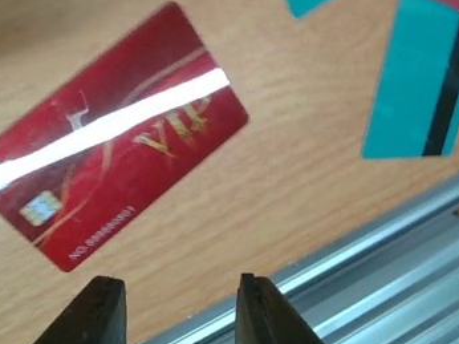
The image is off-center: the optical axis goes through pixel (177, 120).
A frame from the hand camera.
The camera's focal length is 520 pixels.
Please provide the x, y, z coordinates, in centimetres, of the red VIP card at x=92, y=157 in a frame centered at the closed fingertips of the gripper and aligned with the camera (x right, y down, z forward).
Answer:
[-2.8, -2.2, 7.3]
